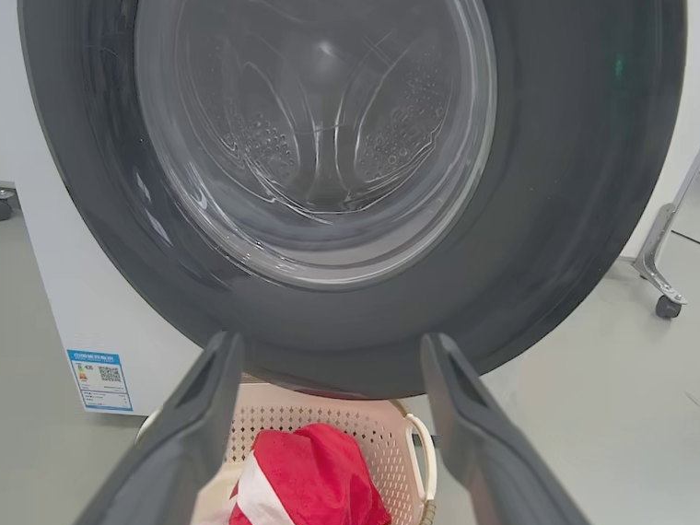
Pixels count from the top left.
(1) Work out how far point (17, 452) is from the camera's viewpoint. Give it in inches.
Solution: Close to 22.0 in.
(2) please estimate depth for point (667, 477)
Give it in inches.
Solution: It's 25.1 in away.
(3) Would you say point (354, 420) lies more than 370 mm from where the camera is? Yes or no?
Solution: Yes.
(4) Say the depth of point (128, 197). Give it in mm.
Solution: It's roughly 417 mm from the lens.
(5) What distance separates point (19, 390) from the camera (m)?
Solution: Point (19, 390) sits about 0.642 m away.
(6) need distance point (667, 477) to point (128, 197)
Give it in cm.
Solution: roughly 78.0 cm
